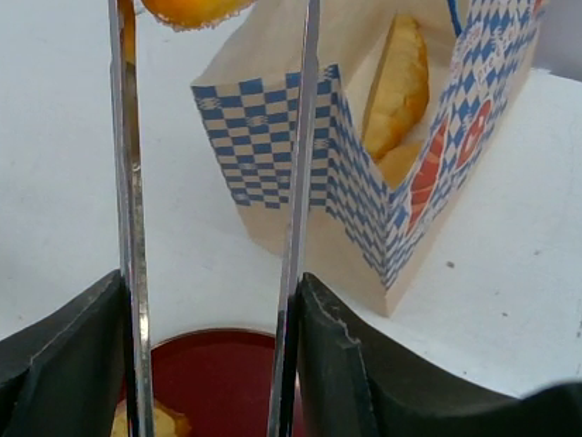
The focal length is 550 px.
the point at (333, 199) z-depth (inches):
14.0
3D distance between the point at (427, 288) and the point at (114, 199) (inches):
12.9
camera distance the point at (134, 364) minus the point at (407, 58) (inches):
-15.4
